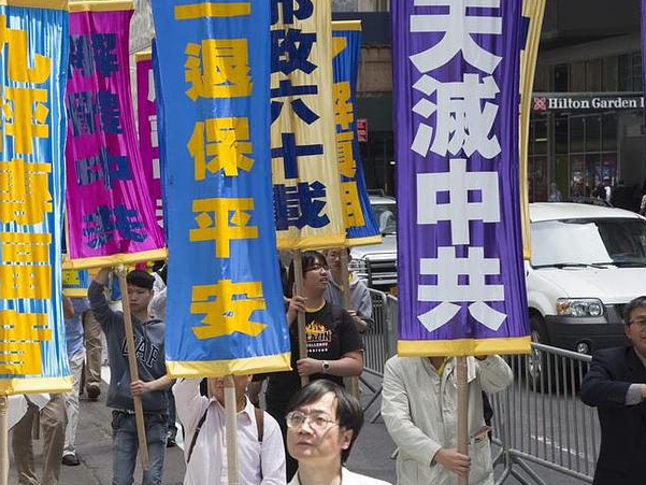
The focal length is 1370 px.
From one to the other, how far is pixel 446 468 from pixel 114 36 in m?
3.93

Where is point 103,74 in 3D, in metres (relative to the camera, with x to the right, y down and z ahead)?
(-1.45, -1.11, 9.02)

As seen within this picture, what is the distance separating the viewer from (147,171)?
39.3ft

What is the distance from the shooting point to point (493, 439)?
1142 cm

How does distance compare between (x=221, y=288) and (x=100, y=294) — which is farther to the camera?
(x=100, y=294)

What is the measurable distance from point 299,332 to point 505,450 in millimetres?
2880

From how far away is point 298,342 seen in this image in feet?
29.0

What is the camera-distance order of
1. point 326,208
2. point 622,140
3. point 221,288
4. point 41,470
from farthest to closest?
point 622,140, point 41,470, point 326,208, point 221,288

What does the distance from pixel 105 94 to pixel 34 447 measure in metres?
4.51

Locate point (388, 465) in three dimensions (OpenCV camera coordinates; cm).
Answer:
(55, 188, 1168)

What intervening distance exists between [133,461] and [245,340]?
3.54 meters

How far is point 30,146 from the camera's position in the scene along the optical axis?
6373 millimetres

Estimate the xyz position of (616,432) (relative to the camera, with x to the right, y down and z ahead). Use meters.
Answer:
(1.40, 0.91, 6.65)

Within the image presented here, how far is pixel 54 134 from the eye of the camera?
648cm

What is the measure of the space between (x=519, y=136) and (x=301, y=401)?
332 centimetres

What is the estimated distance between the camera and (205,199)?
6.03m

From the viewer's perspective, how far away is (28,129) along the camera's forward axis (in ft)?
20.9

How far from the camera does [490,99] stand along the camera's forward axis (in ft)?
21.3

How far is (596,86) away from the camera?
45218 millimetres

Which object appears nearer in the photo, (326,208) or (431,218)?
(431,218)

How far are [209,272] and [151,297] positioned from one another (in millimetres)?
3565

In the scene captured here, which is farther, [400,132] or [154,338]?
[154,338]

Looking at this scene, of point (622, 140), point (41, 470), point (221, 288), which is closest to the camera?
point (221, 288)
